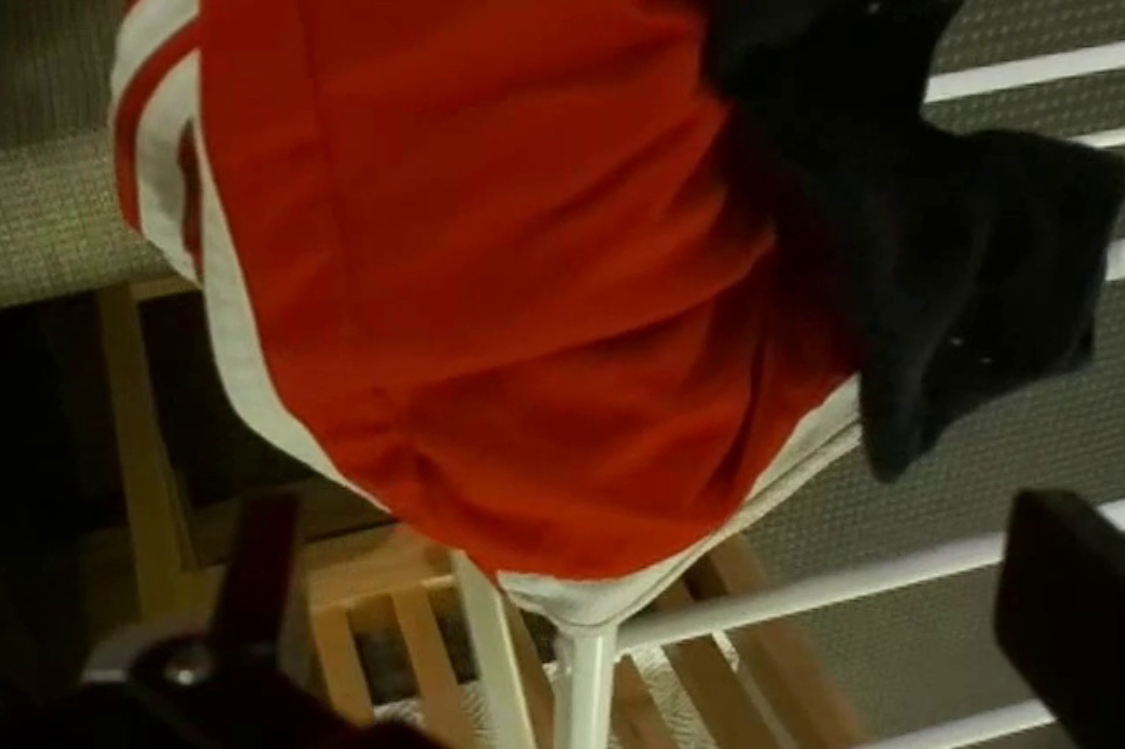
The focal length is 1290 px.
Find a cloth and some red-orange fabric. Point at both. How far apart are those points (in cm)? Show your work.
Cloth: pixel (974, 214), depth ≈ 24.6 cm
Red-orange fabric: pixel (553, 346), depth ≈ 25.8 cm
Difference in the image plane ≈ 8.3 cm
Depth difference = 25.8 - 24.6 = 1.2 cm
Total distance = sqrt(difference in the image plane^2 + depth difference^2) = sqrt(8.3^2 + 1.2^2) = 8.4 cm
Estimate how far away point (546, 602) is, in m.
0.357
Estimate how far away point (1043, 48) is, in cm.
155.2
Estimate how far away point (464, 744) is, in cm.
99.1
